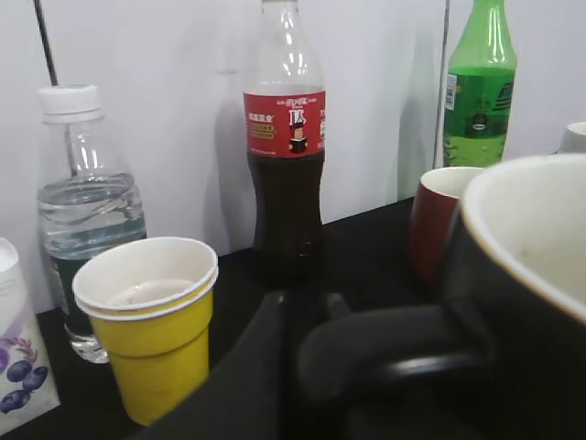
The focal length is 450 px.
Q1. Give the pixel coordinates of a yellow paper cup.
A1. <151, 321>

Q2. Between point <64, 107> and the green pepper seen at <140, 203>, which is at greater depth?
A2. not found

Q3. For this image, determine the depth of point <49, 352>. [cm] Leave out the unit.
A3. 30.6

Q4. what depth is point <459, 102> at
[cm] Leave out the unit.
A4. 43.3

